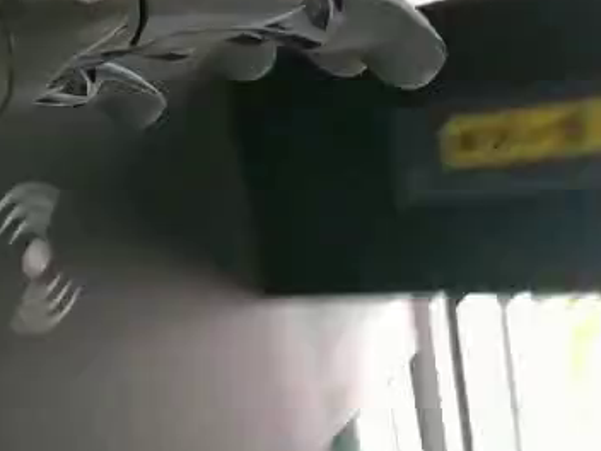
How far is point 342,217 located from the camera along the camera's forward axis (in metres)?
0.276

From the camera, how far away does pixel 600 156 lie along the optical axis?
0.231 m

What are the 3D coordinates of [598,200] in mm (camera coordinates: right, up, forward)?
(92, 7, 233)

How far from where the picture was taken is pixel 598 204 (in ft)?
0.765

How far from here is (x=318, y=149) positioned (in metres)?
0.277

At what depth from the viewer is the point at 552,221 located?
9.47 inches

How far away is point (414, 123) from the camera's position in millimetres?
258

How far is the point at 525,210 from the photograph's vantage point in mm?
244

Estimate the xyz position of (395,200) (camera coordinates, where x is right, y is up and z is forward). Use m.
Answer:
(0.033, 0.009, 0.265)

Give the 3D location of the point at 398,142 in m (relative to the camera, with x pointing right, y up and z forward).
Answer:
(0.034, 0.029, 0.261)

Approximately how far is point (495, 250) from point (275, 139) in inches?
3.65

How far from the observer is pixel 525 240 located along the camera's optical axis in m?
0.246

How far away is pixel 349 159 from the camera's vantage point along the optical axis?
10.70 inches
